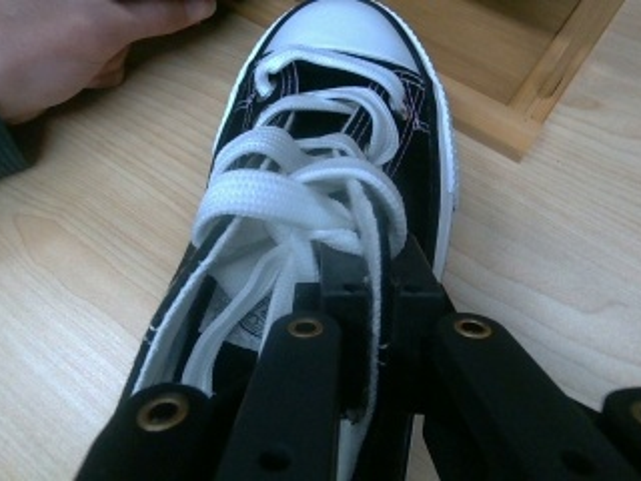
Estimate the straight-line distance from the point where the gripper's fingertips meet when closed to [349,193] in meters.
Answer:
0.02

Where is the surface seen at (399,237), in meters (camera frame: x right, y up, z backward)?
(0.018, 0.001, -0.097)

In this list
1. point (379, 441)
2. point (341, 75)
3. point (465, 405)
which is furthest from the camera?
point (341, 75)

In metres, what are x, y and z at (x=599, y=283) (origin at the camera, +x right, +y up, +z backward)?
(0.130, -0.020, -0.202)

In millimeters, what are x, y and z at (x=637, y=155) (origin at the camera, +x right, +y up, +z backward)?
(162, 43, -221)

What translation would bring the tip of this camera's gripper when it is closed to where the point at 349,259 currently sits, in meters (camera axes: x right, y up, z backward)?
(-0.003, 0.002, 0.021)

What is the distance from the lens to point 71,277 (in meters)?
0.22

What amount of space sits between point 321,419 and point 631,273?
208 mm

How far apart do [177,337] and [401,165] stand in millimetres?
84

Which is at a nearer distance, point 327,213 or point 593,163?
point 327,213

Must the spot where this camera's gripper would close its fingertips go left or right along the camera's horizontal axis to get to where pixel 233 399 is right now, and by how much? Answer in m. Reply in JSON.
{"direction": "left", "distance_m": 0.022}

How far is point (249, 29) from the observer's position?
10.56 inches

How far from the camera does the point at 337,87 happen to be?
14.5 cm

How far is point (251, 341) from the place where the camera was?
10.8cm

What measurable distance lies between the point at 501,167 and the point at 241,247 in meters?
0.17

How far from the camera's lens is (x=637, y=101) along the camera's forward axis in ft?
0.76

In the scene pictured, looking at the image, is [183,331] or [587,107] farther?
[587,107]

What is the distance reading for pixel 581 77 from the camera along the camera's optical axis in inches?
9.40

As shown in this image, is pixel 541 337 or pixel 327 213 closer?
pixel 327 213

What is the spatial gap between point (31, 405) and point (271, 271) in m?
0.17

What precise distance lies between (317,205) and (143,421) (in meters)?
0.05

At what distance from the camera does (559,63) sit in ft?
0.76

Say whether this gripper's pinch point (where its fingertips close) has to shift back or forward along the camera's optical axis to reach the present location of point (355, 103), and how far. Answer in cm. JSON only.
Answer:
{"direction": "forward", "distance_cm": 2.6}

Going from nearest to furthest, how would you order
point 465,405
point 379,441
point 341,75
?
point 465,405, point 379,441, point 341,75

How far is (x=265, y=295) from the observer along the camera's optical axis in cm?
10.4

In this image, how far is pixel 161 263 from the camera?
0.726ft

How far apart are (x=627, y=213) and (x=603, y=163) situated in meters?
0.03
